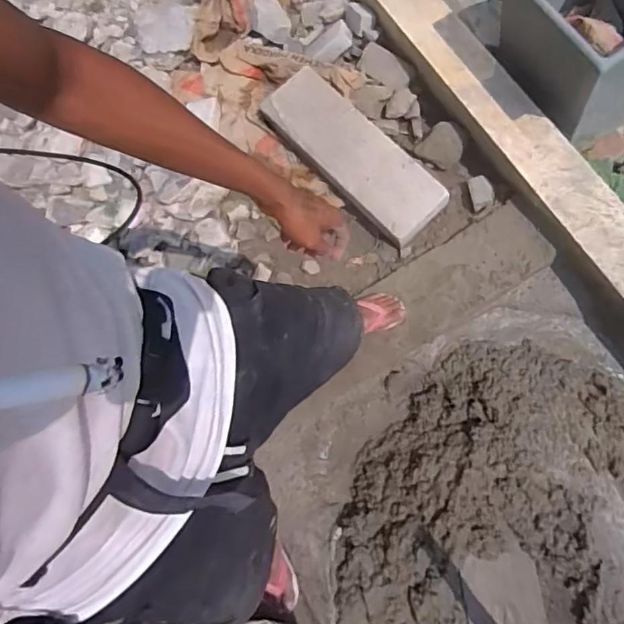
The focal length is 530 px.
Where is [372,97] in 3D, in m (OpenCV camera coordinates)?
(0.183, -0.650, 1.491)

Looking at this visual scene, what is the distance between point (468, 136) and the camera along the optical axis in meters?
1.396

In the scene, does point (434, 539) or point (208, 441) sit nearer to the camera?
point (208, 441)

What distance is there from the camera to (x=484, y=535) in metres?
1.281

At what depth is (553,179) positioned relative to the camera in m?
1.247

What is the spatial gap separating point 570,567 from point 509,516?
0.582 ft

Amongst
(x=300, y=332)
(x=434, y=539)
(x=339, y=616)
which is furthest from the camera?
(x=339, y=616)

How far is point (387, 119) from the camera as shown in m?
1.506

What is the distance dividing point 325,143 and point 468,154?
0.415 meters

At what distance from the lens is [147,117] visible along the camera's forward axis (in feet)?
1.536

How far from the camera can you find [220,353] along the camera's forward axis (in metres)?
0.514

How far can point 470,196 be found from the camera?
4.693 feet

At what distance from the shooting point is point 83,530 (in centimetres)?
44.0

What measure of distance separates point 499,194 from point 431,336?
440mm

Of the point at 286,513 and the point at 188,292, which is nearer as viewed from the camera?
the point at 188,292

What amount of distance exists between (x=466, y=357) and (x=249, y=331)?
937mm

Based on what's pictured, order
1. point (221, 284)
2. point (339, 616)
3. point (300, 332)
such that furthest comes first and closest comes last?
point (339, 616) → point (300, 332) → point (221, 284)

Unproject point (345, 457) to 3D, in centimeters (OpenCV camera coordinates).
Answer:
(10.0, 36.8, 146.3)

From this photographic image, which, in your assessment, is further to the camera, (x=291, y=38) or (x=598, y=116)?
(x=291, y=38)

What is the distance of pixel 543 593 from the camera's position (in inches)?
49.86

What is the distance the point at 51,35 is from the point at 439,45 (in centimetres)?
125.4

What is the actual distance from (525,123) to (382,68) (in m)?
0.502

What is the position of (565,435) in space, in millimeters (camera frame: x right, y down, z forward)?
(608, 286, 1255)
